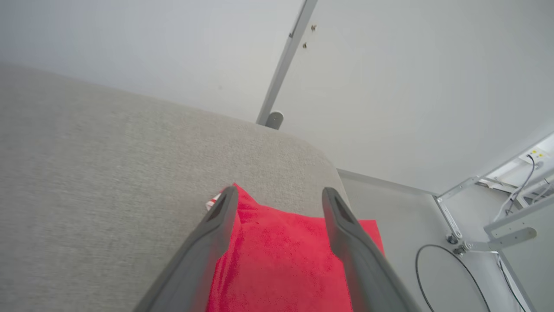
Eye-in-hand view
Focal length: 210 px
(1) Estimate how far from the lens the point at (68, 171) is.
Solution: 20.0 centimetres
(2) distance from camera to the grey metal post at (281, 65)?
Solution: 49.2 centimetres
(3) what is distance of the point at (44, 159) to the camera
Solution: 19.8 centimetres
